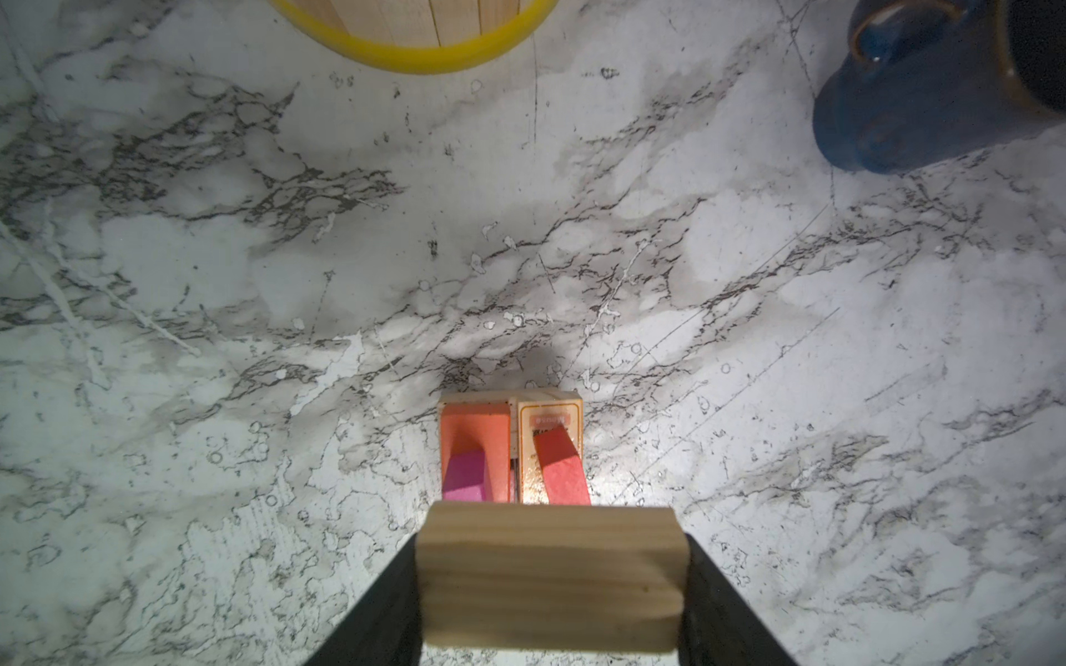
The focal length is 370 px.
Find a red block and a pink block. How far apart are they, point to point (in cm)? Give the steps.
Red block: at (562, 467), depth: about 13.7 cm
Pink block: at (464, 476), depth: about 14.1 cm
Difference in the image plane: about 3.7 cm
Depth difference = 14.1 - 13.7 = 0.4 cm
Total distance = sqrt(difference in the image plane^2 + depth difference^2) = sqrt(3.7^2 + 0.4^2) = 3.7 cm
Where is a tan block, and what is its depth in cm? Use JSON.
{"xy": [548, 581], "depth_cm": 8.2}
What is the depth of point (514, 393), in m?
0.182
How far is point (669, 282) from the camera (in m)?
0.197
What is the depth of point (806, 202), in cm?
20.3
